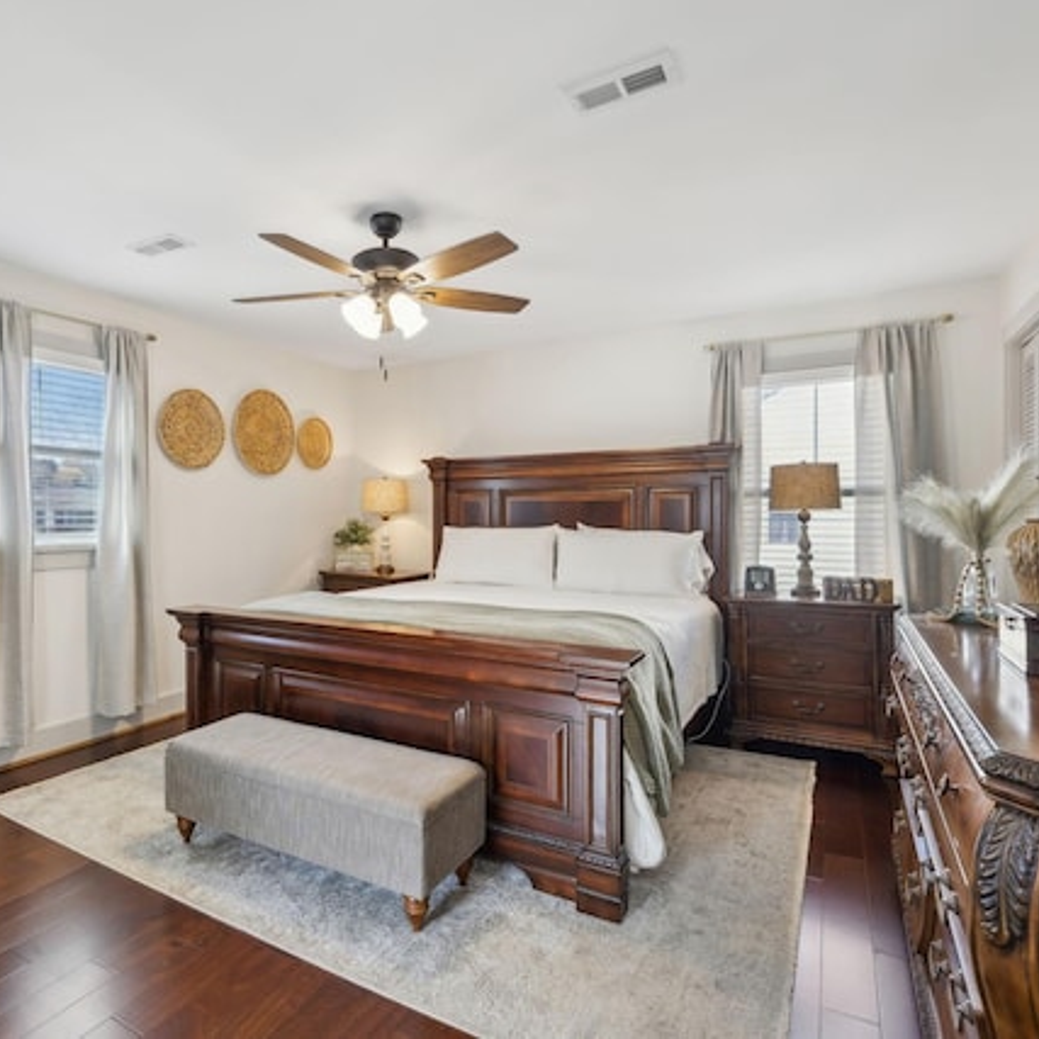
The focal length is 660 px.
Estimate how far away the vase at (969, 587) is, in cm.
224.8
